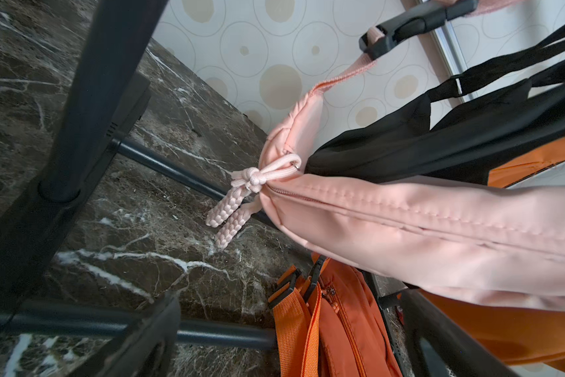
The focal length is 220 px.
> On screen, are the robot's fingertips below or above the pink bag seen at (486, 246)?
below
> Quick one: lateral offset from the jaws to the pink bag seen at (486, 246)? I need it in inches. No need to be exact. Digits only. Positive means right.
4
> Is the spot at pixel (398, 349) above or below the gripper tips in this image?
below
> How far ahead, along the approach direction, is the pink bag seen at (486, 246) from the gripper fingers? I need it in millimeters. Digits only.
30
